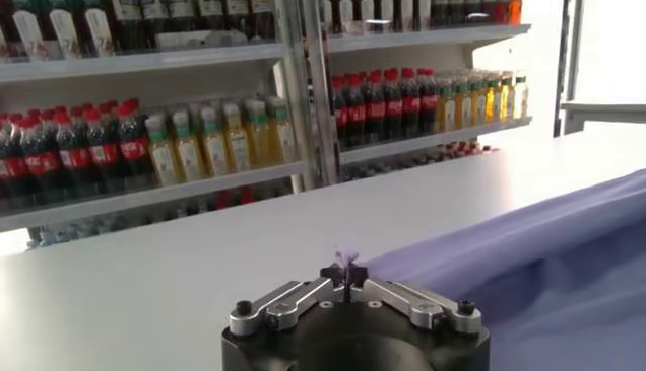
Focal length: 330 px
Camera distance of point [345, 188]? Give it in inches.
21.7 inches

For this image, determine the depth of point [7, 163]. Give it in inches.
33.0 inches

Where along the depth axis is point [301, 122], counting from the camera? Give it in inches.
41.2 inches

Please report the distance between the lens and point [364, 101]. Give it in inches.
45.6 inches

